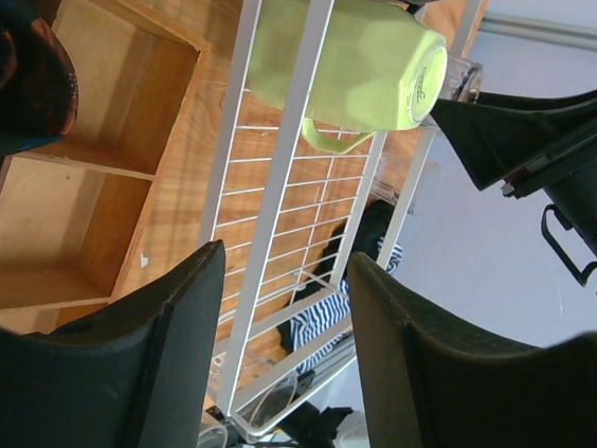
Measured left/right from the fingertips, the yellow-green mug at (359, 59) sits 38 mm to the right.
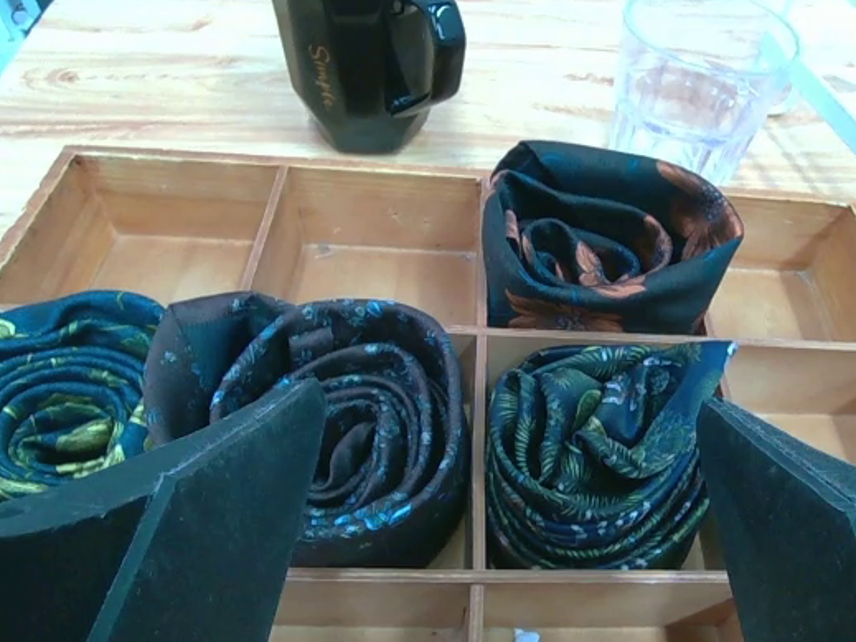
Measured left/right from the fingertips, the brown wooden compartment tray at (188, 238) sits 152 mm to the left.
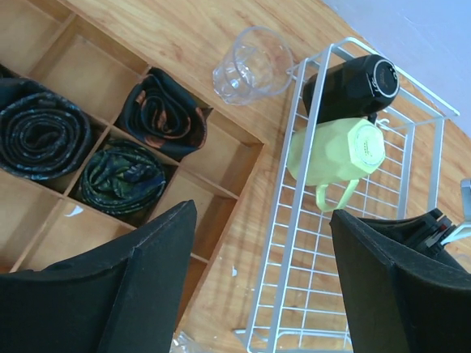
Measured left/right from the fingertips, the wooden tray at (236, 183) sits 41 mm to the left.
